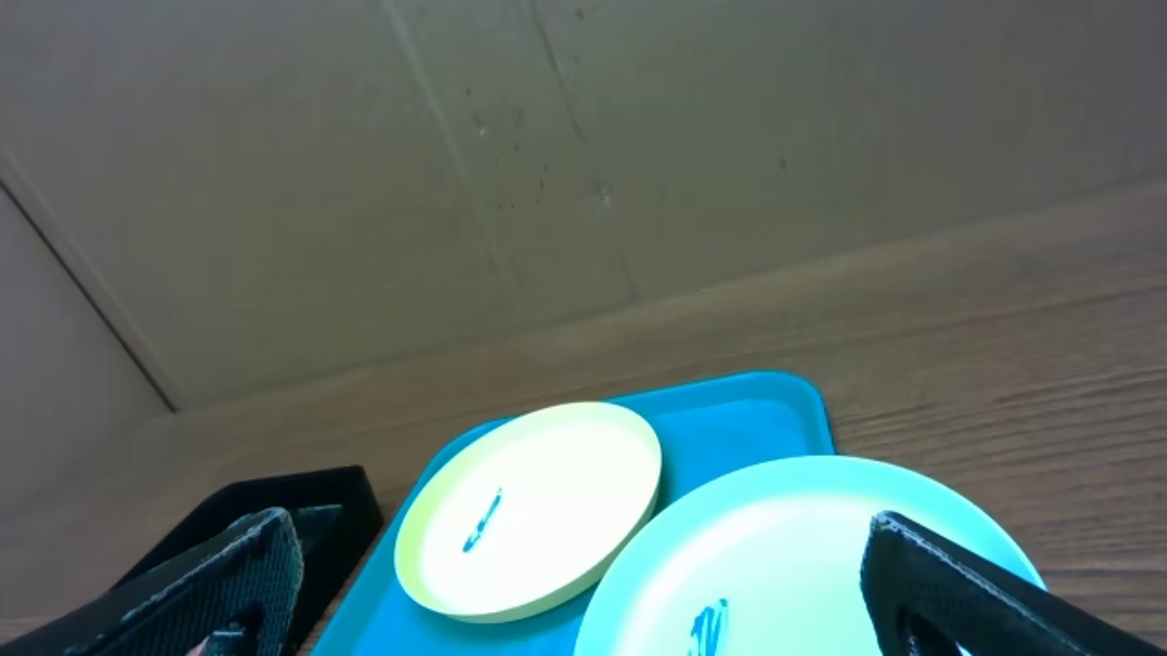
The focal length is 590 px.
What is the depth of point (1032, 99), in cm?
47.1
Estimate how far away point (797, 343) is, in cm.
45.6
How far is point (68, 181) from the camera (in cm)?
78.2
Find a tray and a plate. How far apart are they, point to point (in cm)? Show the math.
Tray: pixel (739, 420), depth ≈ 39.6 cm
Plate: pixel (524, 516), depth ≈ 38.9 cm
Offset across the image ≈ 15.7 cm
Depth offset = 39.6 - 38.9 = 0.7 cm
Total distance = sqrt(offset across the image^2 + depth offset^2) = sqrt(15.7^2 + 0.7^2) = 15.7 cm
